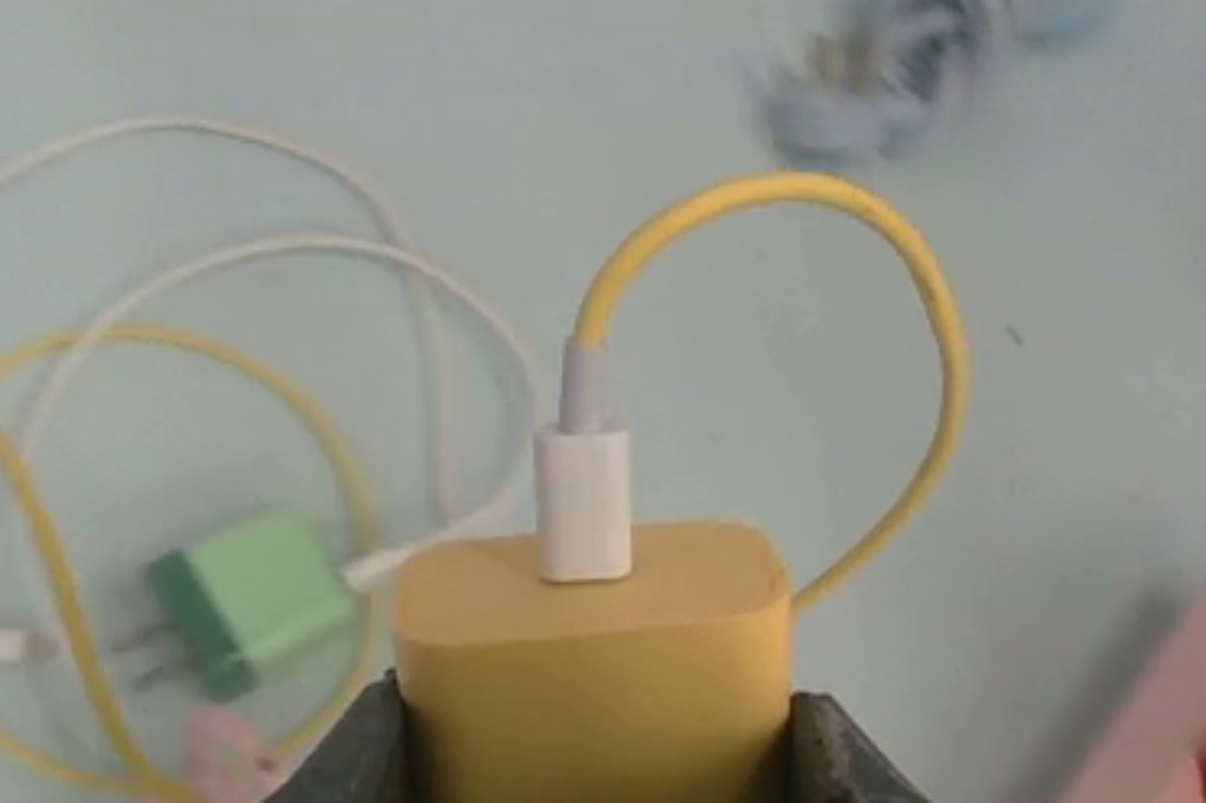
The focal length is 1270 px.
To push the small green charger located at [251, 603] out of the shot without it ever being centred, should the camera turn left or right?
right
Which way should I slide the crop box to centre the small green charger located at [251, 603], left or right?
left
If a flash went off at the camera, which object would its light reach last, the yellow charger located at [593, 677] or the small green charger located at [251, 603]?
the small green charger
